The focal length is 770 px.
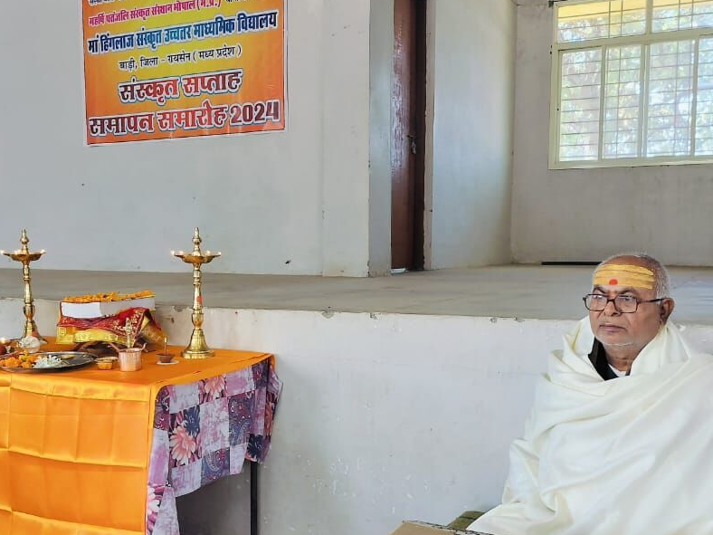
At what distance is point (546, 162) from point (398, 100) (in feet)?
10.1

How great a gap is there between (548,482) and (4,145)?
6.18 m

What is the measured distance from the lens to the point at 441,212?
22.5 feet

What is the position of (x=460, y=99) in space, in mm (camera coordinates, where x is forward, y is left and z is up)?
(7117, -939, 1529)

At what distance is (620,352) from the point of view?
193 cm

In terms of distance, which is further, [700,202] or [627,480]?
[700,202]

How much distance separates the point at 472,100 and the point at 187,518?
5.41 m

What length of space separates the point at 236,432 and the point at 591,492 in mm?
1251

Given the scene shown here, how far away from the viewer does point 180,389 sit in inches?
88.7

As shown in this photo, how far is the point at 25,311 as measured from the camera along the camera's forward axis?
2870mm

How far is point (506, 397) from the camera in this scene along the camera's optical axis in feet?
8.08

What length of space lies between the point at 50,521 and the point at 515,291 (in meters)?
2.57

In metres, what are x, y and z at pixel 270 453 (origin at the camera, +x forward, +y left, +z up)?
(2.87, 0.33, -0.71)

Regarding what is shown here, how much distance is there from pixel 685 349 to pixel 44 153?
5.92 m

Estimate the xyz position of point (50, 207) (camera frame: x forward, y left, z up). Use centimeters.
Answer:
(655, 264, 51)

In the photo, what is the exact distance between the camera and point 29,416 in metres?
2.32

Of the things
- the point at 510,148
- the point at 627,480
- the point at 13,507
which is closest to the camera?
the point at 627,480

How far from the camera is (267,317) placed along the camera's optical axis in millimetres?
2884

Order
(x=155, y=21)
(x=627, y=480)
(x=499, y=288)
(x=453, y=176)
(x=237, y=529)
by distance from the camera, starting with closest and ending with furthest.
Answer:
(x=627, y=480) → (x=237, y=529) → (x=499, y=288) → (x=155, y=21) → (x=453, y=176)

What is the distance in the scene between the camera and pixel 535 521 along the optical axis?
6.16 feet

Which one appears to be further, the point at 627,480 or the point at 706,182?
the point at 706,182

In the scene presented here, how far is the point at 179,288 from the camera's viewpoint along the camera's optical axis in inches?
165

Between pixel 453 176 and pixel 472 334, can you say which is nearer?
pixel 472 334
